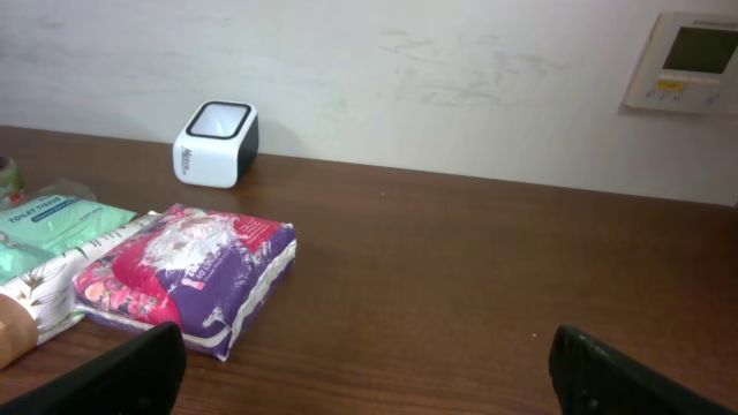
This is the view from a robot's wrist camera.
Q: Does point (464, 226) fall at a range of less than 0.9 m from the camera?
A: Yes.
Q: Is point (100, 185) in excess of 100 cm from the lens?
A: No.
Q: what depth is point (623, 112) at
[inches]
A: 21.9 in.
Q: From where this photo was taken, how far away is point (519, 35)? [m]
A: 0.519 m.
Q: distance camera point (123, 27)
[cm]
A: 56.1 cm.
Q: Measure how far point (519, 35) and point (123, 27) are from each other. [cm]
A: 58.4 cm.
